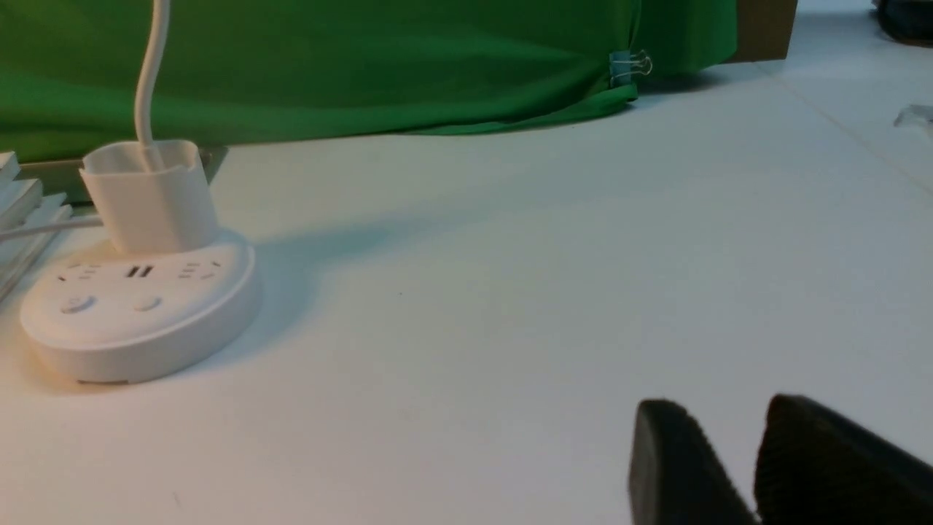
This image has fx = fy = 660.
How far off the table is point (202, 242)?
3.5cm.

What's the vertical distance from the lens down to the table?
24.5cm.

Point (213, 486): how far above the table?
0.0cm.

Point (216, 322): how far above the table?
1.8cm.

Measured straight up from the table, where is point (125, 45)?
9.8cm.

